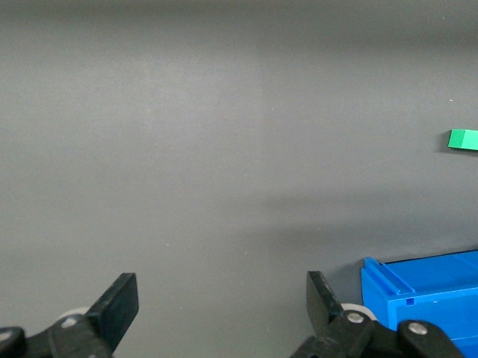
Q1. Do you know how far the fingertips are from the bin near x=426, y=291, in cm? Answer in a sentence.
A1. I estimate 44.3 centimetres.

